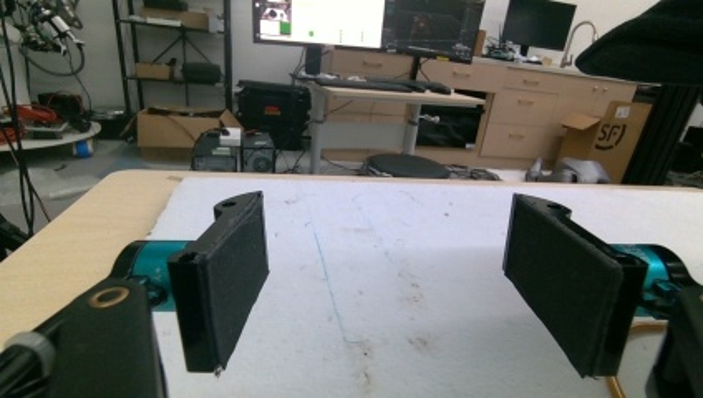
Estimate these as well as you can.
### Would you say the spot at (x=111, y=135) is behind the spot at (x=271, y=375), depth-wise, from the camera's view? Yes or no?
Yes

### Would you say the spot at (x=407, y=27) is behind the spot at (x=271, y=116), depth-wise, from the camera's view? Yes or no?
No

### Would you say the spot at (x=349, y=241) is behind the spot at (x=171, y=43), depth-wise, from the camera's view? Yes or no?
No

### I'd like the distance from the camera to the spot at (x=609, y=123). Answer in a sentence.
The image puts the spot at (x=609, y=123) at a depth of 2.72 m.

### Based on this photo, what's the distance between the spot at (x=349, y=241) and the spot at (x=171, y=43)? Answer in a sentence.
Between the spot at (x=349, y=241) and the spot at (x=171, y=43), the distance is 3.19 m.

